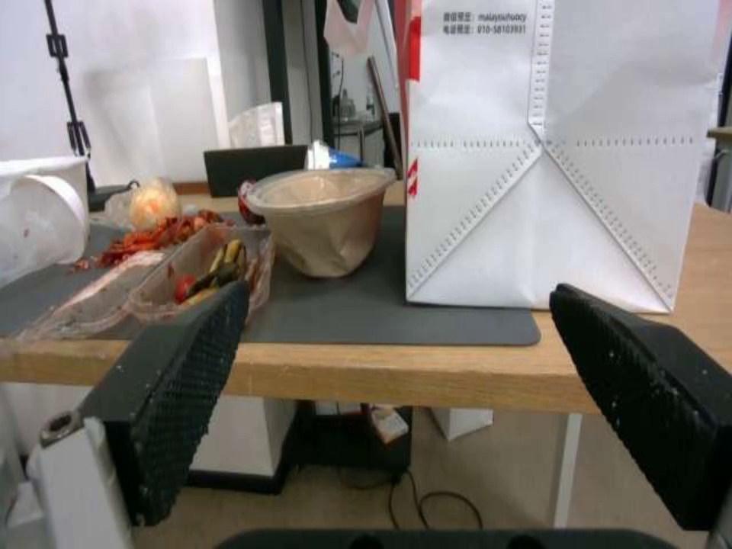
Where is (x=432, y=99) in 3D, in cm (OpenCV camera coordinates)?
(4.7, -9.2, 25.8)

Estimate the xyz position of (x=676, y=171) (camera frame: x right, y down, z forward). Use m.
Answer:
(0.205, -0.051, 0.240)

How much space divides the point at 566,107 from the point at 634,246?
0.289 ft

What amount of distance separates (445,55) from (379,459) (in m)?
1.06

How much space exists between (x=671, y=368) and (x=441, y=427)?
4.472 feet

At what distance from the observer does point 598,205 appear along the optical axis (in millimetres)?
258

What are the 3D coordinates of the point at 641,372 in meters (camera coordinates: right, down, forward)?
(0.061, 0.016, 0.081)

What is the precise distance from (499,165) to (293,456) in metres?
1.10

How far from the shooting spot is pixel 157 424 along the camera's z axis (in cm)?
7.2

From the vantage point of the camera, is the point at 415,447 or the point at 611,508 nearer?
the point at 611,508

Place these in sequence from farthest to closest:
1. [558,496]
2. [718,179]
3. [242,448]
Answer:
[718,179], [242,448], [558,496]

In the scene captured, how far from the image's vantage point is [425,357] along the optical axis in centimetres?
23.9

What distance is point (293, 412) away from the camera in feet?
4.31

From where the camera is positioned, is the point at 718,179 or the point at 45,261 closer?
the point at 45,261

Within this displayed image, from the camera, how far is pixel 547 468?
1.20m

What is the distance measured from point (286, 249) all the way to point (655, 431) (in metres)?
0.31

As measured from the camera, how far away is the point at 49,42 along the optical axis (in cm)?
77.6

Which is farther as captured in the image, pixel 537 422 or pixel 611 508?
pixel 537 422

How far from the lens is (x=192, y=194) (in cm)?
89.6

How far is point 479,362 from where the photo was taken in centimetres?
23.1

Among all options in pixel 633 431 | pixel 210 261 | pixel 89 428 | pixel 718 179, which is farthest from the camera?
pixel 718 179

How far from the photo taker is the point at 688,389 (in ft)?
0.23

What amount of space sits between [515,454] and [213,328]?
135.8 centimetres
